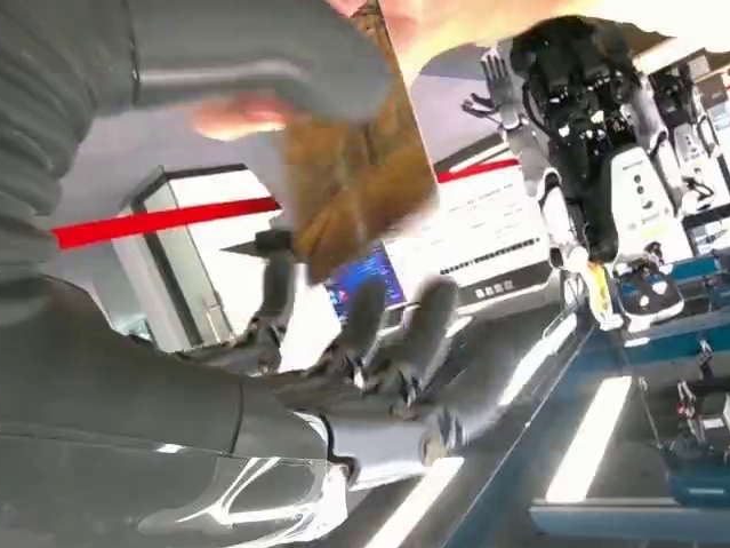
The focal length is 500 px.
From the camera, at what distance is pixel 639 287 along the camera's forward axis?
70.00 inches

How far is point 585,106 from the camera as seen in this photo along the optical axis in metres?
1.657

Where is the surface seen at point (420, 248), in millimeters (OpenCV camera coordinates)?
(972, -429, 8443)

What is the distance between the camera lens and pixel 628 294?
178.6 cm

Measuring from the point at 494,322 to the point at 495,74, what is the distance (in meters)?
6.511

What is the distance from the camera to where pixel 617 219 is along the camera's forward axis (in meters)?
1.668

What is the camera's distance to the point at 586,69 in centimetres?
174.8

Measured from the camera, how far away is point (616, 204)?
5.467 feet

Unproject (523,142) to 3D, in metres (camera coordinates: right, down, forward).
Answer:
(0.553, -0.456, 1.686)

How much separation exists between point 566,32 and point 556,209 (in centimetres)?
67.0

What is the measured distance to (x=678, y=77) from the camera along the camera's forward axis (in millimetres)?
3634

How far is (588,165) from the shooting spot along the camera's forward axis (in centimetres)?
171.4

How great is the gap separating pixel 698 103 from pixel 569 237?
9.690 ft

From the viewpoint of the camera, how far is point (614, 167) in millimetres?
1660

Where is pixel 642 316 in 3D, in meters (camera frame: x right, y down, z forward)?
(1.036, 0.158, 1.773)
